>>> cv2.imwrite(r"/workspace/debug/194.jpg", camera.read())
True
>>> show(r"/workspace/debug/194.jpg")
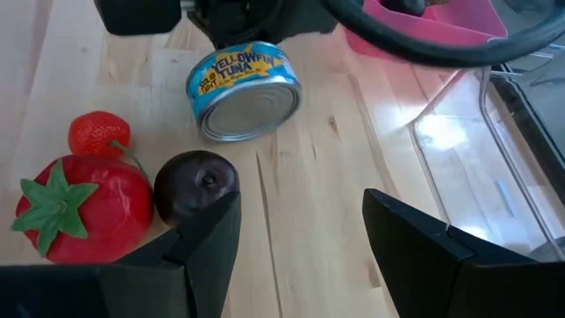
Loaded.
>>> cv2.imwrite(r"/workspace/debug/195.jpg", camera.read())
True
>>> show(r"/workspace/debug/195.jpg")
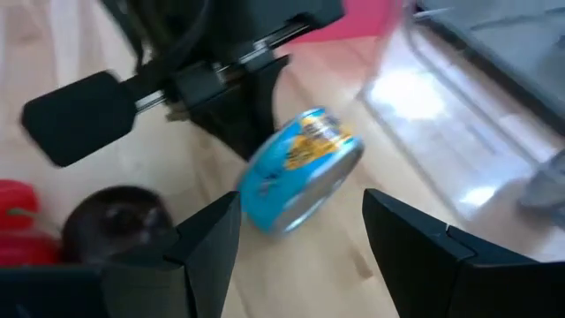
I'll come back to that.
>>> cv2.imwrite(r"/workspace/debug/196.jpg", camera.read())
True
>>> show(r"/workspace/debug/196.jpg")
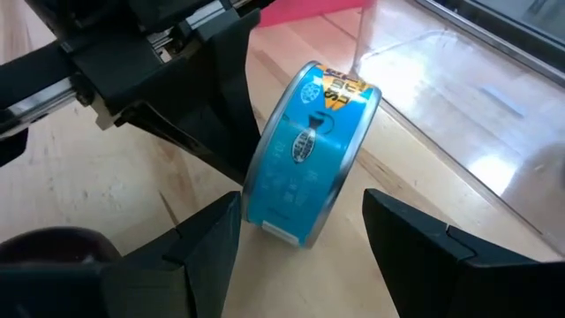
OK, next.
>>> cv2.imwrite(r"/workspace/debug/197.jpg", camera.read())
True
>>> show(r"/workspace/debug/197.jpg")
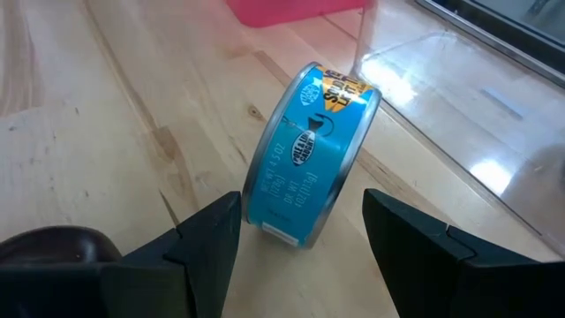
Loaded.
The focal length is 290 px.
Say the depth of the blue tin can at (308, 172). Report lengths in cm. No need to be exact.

Its depth is about 10cm.

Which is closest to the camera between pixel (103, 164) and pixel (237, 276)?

Pixel (237, 276) is nearer.

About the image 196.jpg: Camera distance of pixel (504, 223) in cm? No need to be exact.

Maybe 17cm.

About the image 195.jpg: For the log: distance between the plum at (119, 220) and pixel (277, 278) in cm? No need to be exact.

Straight line: 10cm.

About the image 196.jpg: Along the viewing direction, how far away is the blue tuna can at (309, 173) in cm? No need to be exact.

Roughly 10cm from the viewpoint.

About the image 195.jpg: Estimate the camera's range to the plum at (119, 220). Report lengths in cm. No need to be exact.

It's roughly 15cm from the lens.

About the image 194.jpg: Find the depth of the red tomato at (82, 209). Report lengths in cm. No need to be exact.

About 14cm from the camera.

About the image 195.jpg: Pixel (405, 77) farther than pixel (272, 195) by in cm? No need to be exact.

18cm farther.

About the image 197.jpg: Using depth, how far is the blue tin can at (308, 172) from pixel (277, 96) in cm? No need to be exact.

Around 14cm, point to point.

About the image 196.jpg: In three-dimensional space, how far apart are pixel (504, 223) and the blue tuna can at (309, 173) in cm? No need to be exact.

Just about 15cm.

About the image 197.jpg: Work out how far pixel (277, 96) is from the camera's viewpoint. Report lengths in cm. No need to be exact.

It's roughly 23cm from the lens.

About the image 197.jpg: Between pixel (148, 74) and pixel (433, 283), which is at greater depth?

Pixel (148, 74) is deeper.

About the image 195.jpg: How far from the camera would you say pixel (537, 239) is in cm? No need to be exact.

Maybe 23cm.

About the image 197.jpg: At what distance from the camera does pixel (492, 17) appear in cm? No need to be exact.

I'd estimate 30cm.

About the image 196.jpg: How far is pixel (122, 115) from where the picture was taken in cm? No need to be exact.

10cm from the camera.

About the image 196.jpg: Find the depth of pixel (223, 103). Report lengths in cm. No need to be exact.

It's about 12cm away.

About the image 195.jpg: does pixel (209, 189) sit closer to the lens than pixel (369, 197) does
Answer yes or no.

No.

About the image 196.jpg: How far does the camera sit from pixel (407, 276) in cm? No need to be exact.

8cm, roughly.

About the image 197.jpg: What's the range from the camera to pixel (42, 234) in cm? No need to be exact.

The camera is 11cm from pixel (42, 234).

